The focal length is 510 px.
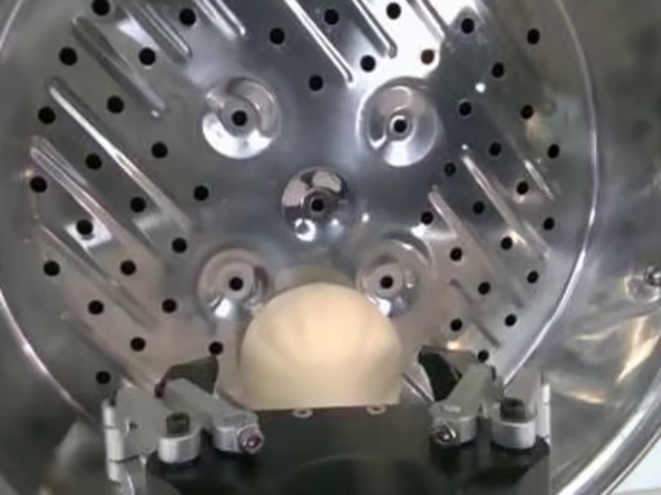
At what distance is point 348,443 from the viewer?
148mm

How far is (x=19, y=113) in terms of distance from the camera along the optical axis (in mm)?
190

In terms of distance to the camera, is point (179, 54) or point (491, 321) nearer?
point (179, 54)

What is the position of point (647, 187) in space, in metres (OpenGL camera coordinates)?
(0.142, 0.027, -0.237)

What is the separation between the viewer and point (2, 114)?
0.186 metres

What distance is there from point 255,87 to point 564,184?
0.522 feet

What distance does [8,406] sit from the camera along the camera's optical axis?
18.2 centimetres

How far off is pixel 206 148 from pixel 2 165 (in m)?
0.081

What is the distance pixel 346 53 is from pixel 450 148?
0.217 ft

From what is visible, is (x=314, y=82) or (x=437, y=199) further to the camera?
(x=437, y=199)

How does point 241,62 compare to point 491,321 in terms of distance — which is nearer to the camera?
point 241,62

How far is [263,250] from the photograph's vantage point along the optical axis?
0.234 meters

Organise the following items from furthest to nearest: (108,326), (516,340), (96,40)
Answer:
1. (516,340)
2. (108,326)
3. (96,40)

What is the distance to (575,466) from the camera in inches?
8.93

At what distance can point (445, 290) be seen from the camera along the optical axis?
262mm

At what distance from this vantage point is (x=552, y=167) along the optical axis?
0.844ft

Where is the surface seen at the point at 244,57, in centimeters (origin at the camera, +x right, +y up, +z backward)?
(-3.6, 8.0, -21.1)

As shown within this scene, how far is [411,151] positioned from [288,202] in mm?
62

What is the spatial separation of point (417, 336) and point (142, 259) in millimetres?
141

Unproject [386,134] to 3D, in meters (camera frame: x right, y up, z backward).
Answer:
(0.025, 0.052, -0.235)

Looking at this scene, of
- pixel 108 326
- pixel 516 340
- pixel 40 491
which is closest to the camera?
pixel 40 491

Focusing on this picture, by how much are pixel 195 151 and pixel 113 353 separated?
0.334 ft

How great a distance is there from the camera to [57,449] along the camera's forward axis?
0.212 meters
